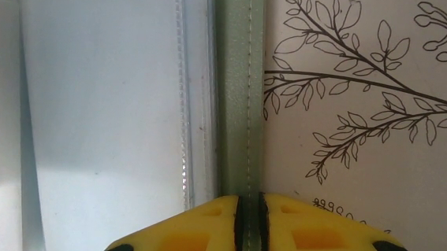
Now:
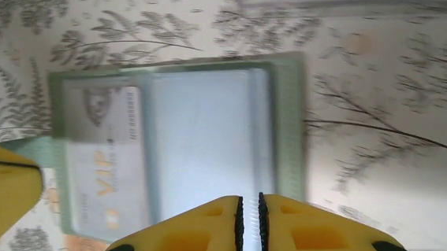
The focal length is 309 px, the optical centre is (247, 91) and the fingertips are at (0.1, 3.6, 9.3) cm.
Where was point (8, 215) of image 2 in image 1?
out of view
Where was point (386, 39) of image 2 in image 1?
out of view
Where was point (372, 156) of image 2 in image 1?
[367, 127]
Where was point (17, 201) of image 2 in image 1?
out of view
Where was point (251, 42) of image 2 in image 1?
out of view
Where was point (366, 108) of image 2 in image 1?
[364, 53]
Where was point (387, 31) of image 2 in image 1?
out of view
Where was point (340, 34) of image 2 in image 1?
out of view
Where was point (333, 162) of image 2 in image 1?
[309, 135]
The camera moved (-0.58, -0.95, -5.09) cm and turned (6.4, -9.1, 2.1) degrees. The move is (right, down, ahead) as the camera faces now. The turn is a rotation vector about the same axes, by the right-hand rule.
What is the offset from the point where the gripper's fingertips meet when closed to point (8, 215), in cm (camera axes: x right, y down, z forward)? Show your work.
In image 1: out of view, so can't triangulate
Depth ≈ 12.5 cm
Right of the camera ≈ -9.8 cm
Down from the camera ≈ 5.1 cm
Offset = (right, down, depth) - fingertips = (-9.8, 5.1, 12.5) - (0.1, 3.6, 9.3) = (-9.9, 1.5, 3.2) cm
Between the fingers? no
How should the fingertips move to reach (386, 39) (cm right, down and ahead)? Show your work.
In image 1: out of view, so can't triangulate
Depth ≈ 12.2 cm
Right of the camera = (x - centre x) × depth / focal length = (386 - 247) × 12.2 / 309 = 5.5 cm
Down from the camera = (y - centre y) × depth / focal length = (39 - 91) × 12.2 / 309 = -2.1 cm
Offset = (right, down, depth) - fingertips = (5.5, -2.1, 12.2) - (0.1, 3.6, 9.3) = (5.4, -5.7, 2.9) cm
Between the fingers? no
